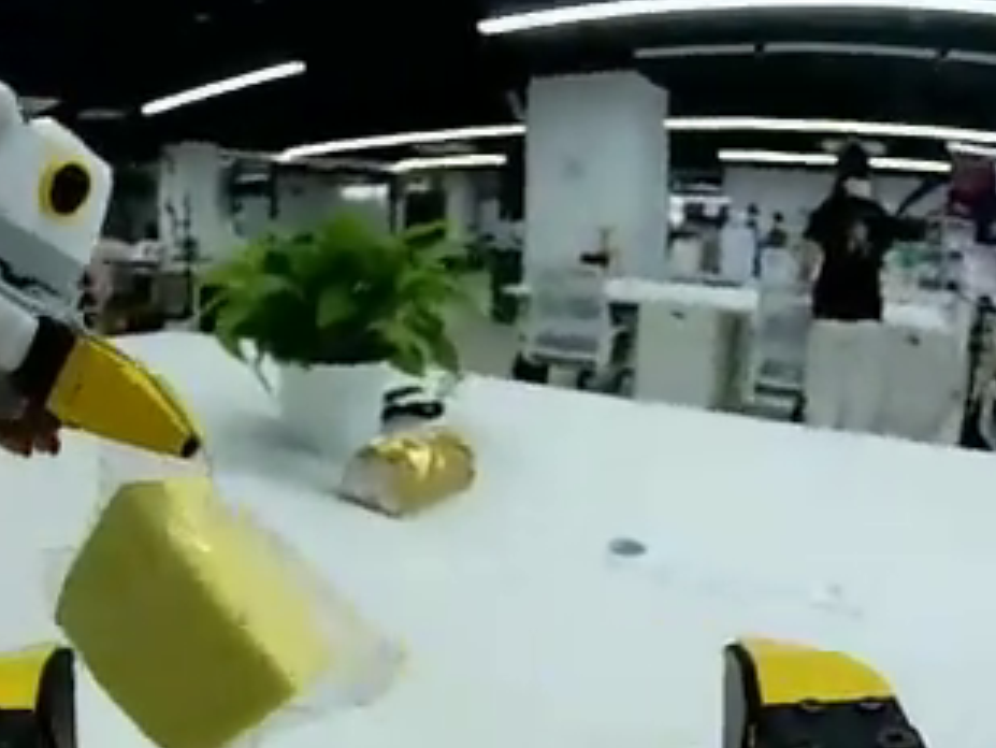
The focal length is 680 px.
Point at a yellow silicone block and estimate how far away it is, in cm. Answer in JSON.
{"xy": [182, 610], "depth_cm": 18.7}
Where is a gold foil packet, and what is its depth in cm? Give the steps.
Position in the image: (404, 472)
Endpoints: (338, 485), (475, 462)
Size in the image = sqrt((475 - 338)**2 + (485 - 462)**2) = 139 px
Actual size ~ 16.0 cm
Distance = focal length * actual size / size in the image = 680 * 16.0 / 139 = 78.3 cm
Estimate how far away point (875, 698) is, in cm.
7.2
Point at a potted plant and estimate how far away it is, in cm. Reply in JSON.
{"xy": [346, 301], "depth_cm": 84.0}
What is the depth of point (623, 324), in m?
3.461
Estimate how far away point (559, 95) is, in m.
5.287
